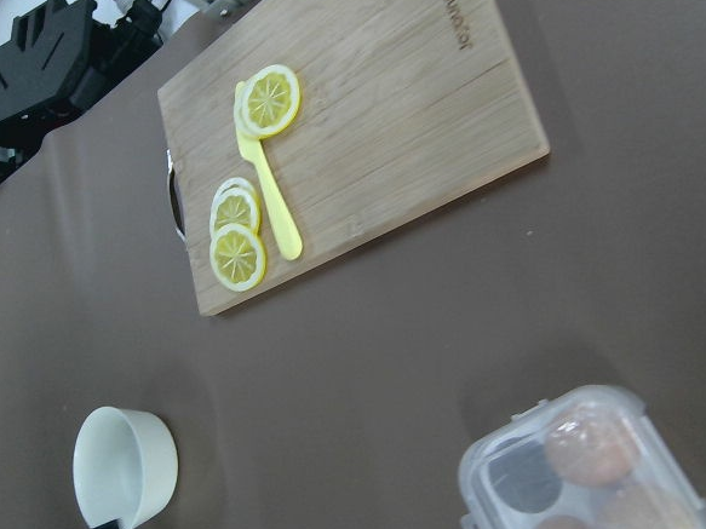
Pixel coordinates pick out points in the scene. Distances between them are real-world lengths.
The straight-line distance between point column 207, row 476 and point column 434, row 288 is 28.6 centimeters.
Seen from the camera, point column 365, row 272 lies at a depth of 42.9 centimeters.
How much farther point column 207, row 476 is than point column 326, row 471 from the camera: 7.8 centimeters.
